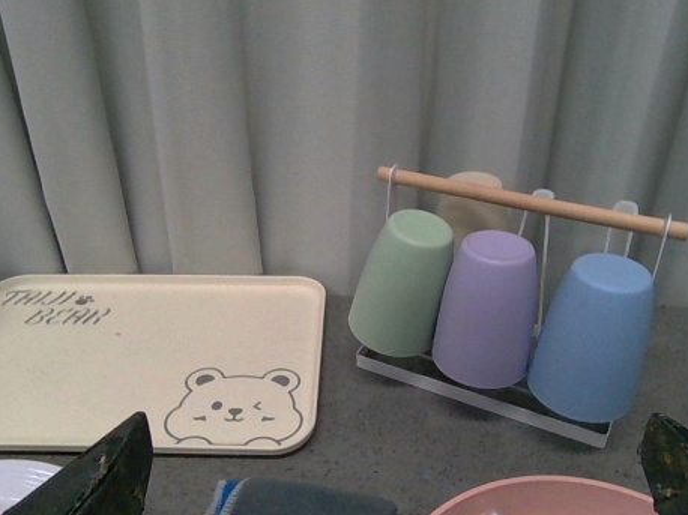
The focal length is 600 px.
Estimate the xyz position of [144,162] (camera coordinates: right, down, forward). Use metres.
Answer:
(-0.214, -0.101, 0.646)

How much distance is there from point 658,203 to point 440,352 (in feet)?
1.20

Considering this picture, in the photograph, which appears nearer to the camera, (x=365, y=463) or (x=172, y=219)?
(x=365, y=463)

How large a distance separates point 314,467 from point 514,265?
0.716 ft

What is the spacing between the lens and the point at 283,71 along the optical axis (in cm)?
59.3

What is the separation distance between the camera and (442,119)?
62.8cm

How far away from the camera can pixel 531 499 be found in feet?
1.07

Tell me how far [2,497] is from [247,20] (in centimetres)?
45.7

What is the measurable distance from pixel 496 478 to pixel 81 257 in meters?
0.50

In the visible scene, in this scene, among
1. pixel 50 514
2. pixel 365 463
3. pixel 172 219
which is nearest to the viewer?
pixel 50 514

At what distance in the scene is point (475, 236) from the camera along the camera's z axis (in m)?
0.46

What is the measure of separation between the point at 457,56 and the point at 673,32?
0.636 ft

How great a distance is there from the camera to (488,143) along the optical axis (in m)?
0.61

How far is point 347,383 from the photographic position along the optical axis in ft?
1.83

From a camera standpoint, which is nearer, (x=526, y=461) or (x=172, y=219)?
(x=526, y=461)

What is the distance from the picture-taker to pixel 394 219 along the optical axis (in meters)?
0.48

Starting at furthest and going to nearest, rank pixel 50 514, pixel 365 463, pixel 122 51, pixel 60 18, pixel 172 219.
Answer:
pixel 172 219 → pixel 122 51 → pixel 60 18 → pixel 365 463 → pixel 50 514

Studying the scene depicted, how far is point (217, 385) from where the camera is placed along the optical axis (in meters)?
0.55

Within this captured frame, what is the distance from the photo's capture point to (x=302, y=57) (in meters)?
0.58

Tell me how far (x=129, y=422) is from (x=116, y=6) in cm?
57.9

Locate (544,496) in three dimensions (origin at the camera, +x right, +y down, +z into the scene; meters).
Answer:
(0.112, 0.133, 0.326)

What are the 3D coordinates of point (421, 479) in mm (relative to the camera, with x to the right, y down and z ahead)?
(60, 171, 452)

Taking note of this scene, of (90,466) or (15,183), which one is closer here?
(90,466)
